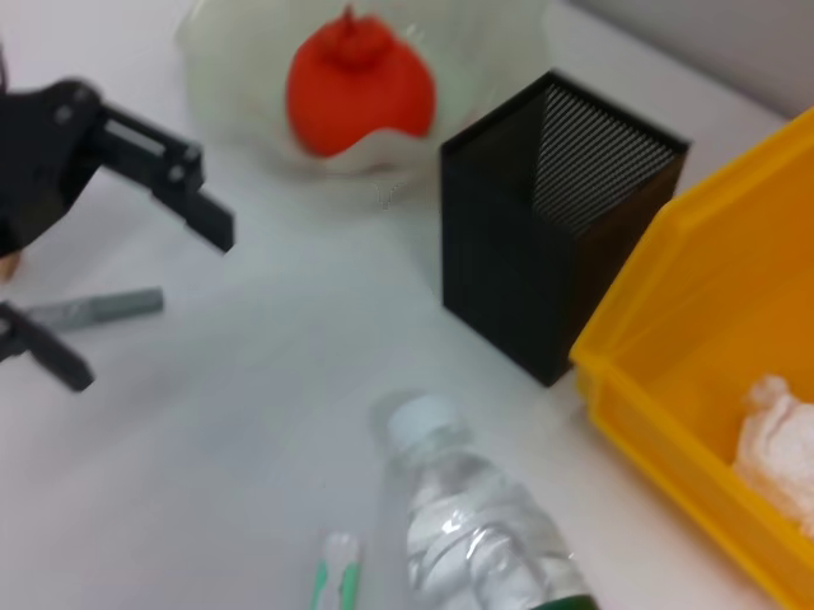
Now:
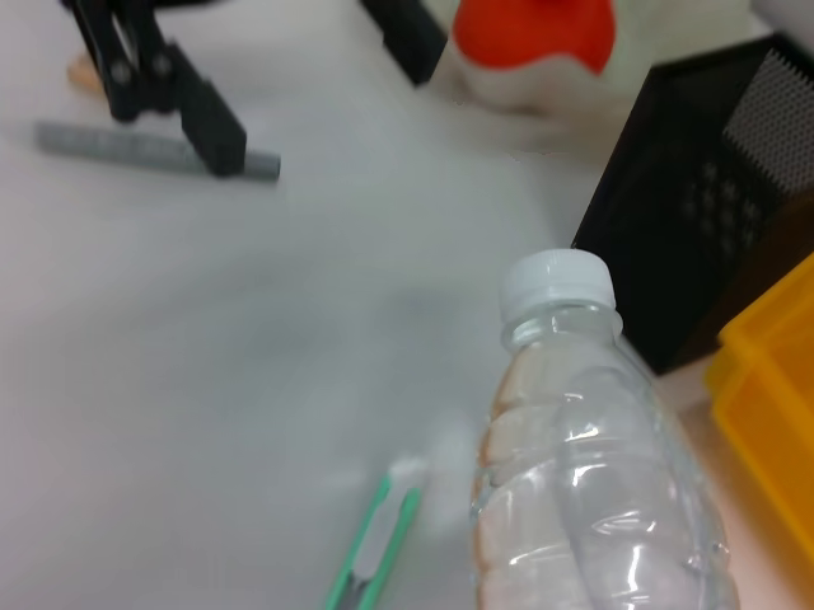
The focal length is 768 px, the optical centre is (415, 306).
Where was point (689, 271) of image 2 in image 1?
[534, 302]
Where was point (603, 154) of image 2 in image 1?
hidden
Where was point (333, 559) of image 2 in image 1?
out of view
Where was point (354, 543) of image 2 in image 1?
out of view
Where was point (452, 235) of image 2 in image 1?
[335, 313]
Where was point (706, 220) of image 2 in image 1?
[530, 261]
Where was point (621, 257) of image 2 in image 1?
[480, 298]
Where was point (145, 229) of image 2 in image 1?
[53, 396]
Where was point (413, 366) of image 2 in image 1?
[327, 450]
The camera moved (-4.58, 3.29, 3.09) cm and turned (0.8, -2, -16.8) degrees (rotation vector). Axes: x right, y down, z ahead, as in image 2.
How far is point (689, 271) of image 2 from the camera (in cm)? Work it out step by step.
Same point in image 1: (534, 302)
Lens distortion: small
With the camera's turn undone = (534, 302) rotated by (-0.8, 2, 16.8) degrees = (556, 351)
Disparity in x = 556 - 689 = -133 px
Pixels from centre = 556 - 415 = 141 px
Depth = (focal length × move right - pixels from centre × move ahead) / disparity = (768 × (-4.58) - 141 × 3.09) / (-133) = (-3517.44 - 435.69) / (-133) = -3953.13 / (-133) = 29.7 cm
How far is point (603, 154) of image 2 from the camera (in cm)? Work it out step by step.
Same point in image 1: hidden, so can't triangulate
Depth by eye ≈ 42.3 cm
